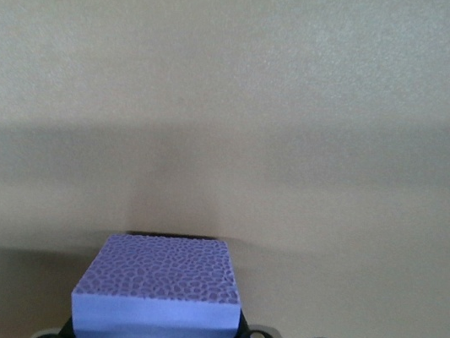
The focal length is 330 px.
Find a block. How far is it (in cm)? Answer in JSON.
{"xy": [156, 299], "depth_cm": 11.3}
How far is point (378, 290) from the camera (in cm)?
18.0
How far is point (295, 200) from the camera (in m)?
0.17
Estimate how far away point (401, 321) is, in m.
0.18
